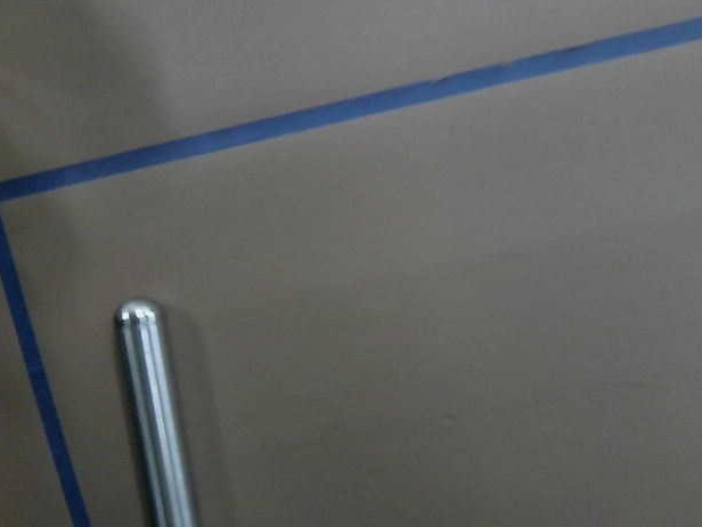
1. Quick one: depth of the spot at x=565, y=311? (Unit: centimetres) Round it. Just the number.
26
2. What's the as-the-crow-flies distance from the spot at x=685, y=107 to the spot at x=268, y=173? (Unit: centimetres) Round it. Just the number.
20
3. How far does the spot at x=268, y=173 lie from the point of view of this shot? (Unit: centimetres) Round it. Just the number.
26
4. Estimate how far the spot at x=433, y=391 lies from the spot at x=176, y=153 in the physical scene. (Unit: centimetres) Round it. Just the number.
17
